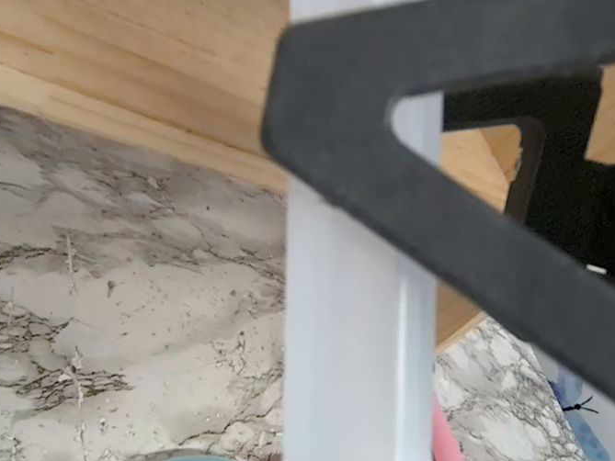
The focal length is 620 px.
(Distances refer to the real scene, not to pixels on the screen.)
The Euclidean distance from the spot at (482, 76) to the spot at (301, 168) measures 2.4 centimetres.
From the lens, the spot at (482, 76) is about 6.8 centimetres away.
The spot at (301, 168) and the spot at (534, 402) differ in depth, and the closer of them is the spot at (301, 168).
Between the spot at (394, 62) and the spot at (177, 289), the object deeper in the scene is the spot at (177, 289).
